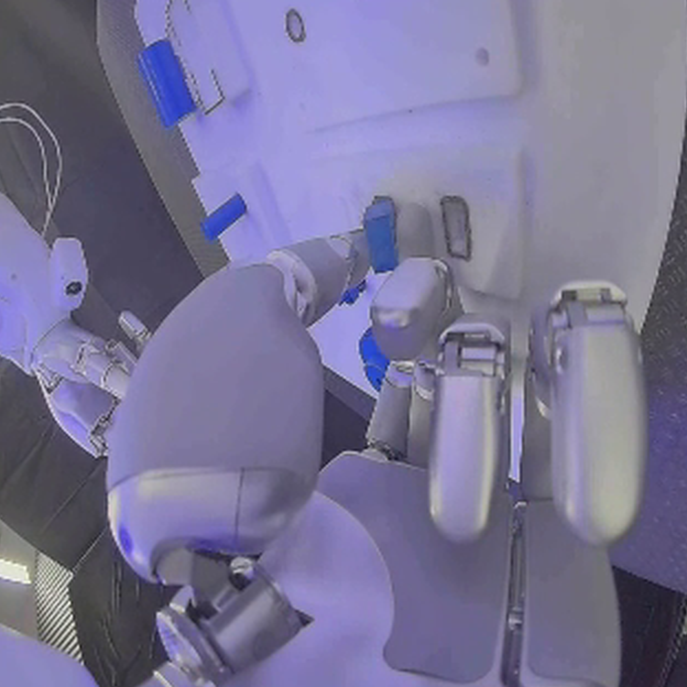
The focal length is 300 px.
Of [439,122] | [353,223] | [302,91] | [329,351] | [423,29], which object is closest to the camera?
[423,29]

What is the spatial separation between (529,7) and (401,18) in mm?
40

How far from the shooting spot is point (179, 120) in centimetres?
20.1

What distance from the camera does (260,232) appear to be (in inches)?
9.29

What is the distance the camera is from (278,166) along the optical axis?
0.179 metres

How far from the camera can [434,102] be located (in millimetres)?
82

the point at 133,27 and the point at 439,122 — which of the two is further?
the point at 133,27

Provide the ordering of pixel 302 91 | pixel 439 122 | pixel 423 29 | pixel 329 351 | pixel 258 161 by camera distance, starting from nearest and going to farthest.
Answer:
pixel 423 29 < pixel 439 122 < pixel 302 91 < pixel 258 161 < pixel 329 351

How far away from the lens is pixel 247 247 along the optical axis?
27.7cm

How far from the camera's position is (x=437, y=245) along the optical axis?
12.2cm

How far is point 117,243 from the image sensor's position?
0.878 m

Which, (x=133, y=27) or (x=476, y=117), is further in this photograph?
(x=133, y=27)

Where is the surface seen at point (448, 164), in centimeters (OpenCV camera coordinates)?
(3.9, -5.2, 9.6)

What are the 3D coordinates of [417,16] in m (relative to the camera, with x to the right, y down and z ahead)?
(0.022, -0.080, 0.066)

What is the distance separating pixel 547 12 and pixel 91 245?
1.229 meters

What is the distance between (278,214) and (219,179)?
8.2cm

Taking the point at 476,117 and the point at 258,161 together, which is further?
the point at 258,161

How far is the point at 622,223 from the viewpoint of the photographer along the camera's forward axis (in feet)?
0.218

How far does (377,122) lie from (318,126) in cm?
3.3

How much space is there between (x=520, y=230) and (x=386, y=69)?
6.7 cm

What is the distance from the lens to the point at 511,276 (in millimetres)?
104

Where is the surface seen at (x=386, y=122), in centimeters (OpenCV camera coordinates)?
(1.7, -7.2, 10.6)

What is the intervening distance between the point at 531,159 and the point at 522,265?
35mm
